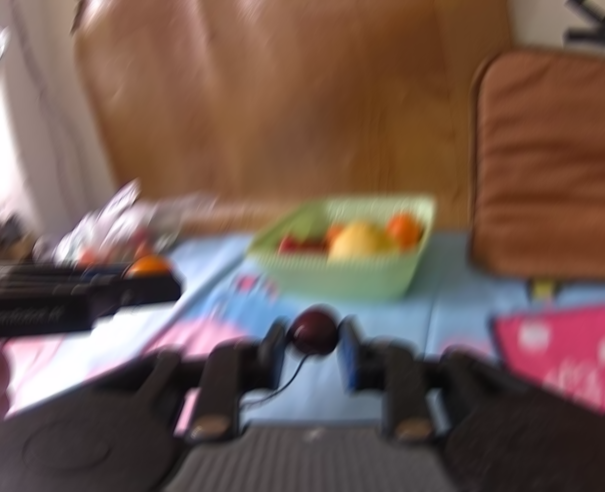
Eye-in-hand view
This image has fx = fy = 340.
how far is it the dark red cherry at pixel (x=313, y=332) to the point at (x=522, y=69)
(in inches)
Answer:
15.0 in
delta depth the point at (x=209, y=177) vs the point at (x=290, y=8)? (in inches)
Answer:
8.0 in
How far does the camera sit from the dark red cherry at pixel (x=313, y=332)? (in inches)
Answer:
5.2 in
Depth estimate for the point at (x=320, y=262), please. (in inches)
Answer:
11.1 in
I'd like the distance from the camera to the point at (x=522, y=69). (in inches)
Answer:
11.8 in
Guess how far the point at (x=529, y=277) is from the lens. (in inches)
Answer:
10.5 in
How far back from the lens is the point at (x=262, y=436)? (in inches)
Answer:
2.1 in
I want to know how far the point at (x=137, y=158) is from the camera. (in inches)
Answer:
24.2 in
